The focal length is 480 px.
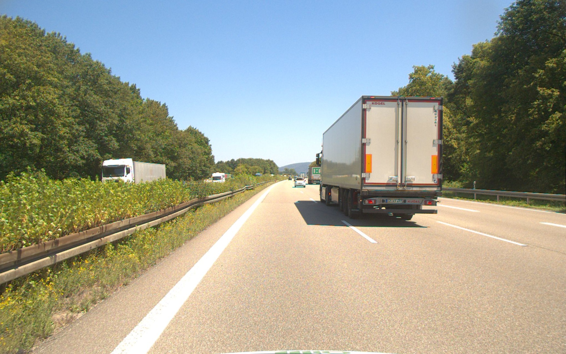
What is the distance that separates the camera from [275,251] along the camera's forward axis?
32.5ft

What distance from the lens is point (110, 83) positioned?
7524 cm

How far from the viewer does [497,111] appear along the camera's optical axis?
46.6 meters

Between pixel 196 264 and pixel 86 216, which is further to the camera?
pixel 196 264

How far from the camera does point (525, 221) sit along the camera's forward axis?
1742 centimetres

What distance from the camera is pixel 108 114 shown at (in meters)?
73.1

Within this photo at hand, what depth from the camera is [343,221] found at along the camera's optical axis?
16956 mm

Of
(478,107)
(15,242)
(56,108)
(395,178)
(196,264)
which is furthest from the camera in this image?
(56,108)

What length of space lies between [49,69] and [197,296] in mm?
58295

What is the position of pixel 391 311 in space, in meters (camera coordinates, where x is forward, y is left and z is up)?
(5.54, -1.21, -1.52)

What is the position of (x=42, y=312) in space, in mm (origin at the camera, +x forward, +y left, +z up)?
(4680, 2410, -1293)

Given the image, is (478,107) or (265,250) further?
(478,107)

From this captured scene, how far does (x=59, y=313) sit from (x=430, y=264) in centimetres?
611

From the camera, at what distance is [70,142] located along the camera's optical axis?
2503 inches

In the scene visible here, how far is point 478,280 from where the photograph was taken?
23.8 feet

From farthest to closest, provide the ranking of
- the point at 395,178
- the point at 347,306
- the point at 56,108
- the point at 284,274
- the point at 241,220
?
the point at 56,108, the point at 241,220, the point at 395,178, the point at 284,274, the point at 347,306

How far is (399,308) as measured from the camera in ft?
18.5

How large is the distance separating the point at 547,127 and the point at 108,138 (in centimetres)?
5962

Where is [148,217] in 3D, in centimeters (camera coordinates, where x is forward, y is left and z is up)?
(986, 289, -86)

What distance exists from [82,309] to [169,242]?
14.7 feet

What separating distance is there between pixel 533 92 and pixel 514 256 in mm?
34013

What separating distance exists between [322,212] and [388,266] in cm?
1290

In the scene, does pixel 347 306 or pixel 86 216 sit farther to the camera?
pixel 86 216
